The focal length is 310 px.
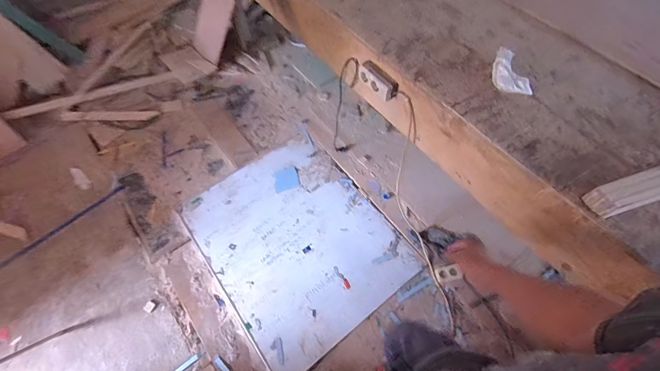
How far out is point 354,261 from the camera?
1424 mm

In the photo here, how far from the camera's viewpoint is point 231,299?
1345 millimetres

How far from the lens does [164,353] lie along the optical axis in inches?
50.18

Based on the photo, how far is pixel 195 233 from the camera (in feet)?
4.90

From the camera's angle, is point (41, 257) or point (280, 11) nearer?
point (280, 11)

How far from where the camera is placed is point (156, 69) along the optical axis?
77.43 inches

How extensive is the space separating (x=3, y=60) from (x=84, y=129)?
561 mm

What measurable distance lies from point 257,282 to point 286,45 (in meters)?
1.47

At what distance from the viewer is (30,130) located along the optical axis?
69.70 inches

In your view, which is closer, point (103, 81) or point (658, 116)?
point (658, 116)

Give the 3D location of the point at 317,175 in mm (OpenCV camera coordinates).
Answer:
(-63, -54, 1638)

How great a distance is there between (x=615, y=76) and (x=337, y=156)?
3.641ft

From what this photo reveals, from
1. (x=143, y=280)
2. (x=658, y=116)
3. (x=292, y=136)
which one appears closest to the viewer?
(x=658, y=116)

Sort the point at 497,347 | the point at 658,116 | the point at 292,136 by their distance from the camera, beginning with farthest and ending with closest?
the point at 292,136 → the point at 497,347 → the point at 658,116

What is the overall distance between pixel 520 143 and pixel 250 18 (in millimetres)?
1822

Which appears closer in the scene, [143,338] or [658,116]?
[658,116]

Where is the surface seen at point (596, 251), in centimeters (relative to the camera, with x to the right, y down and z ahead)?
(59.1, 14.6, 69.6)

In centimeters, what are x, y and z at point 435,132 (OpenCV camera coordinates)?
(30.9, -15.5, 91.9)

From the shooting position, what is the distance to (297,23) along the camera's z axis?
4.049 ft

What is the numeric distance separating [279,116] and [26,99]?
57.81 inches

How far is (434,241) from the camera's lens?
138.7 cm

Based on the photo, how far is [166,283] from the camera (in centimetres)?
139.0

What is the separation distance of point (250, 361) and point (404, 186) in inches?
40.65
